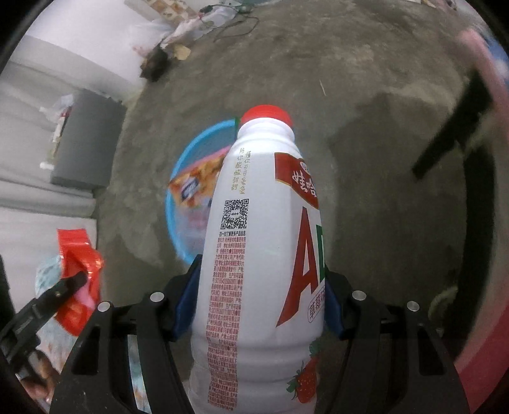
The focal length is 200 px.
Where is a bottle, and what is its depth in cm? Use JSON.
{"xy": [258, 321], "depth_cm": 6.0}
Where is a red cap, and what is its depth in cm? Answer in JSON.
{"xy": [262, 111], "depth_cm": 12.3}
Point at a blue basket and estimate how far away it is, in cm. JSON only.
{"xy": [218, 137], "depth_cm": 32.7}
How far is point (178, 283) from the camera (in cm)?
8.2
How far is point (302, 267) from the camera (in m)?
0.073
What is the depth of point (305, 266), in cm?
7.5
